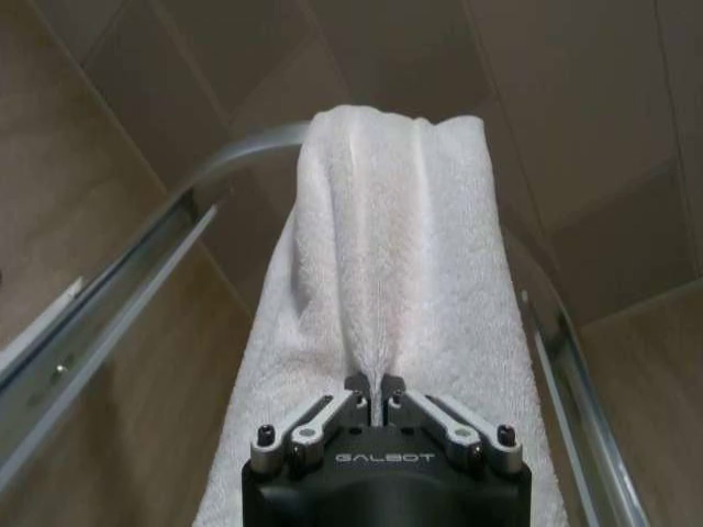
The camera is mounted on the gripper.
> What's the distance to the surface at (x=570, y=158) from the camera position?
32.7 inches
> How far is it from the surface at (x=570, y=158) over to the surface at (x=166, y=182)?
41.5 inches
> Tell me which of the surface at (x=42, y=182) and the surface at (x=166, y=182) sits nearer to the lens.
The surface at (x=42, y=182)
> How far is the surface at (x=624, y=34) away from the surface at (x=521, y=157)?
9.8 inches
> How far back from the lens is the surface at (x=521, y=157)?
33.4 inches
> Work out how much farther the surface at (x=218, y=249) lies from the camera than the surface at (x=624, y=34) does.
14.2 inches
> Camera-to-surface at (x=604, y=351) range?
37.5 inches
